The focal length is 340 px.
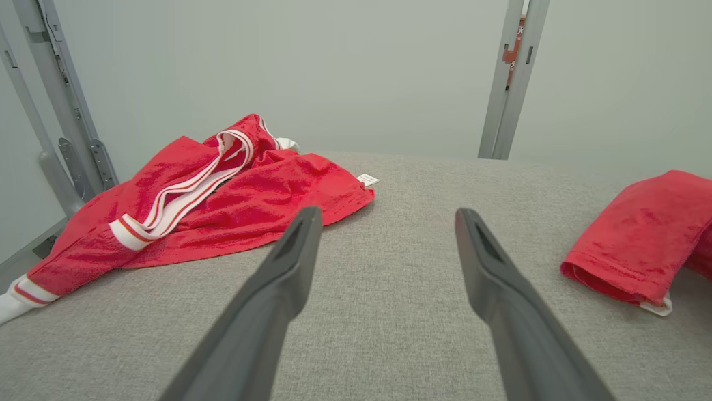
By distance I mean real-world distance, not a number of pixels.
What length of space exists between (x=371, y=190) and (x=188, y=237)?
182mm

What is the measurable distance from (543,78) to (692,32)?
303mm

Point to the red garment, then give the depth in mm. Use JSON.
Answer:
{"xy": [691, 225], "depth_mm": 210}

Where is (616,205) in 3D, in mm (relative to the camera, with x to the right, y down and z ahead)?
(229, 4, 273)

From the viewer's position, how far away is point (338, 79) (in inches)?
29.48

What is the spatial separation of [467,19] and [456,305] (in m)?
0.624

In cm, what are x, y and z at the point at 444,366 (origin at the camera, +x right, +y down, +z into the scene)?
(5.7, 10.6, 20.7)

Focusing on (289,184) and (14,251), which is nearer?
(289,184)

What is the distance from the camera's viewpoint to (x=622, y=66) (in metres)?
0.654

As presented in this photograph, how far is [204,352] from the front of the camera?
63mm

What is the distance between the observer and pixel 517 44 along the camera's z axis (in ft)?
2.190

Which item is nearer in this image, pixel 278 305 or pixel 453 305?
pixel 278 305

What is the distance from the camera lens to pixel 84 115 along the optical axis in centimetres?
86.7

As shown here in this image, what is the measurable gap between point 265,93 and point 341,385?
0.716 meters

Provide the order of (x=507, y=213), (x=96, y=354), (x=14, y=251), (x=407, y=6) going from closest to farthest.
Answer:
(x=96, y=354) < (x=507, y=213) < (x=407, y=6) < (x=14, y=251)

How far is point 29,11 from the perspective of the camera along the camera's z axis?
2.398ft

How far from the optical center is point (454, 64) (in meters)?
0.700

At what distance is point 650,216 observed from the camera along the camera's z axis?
234 mm
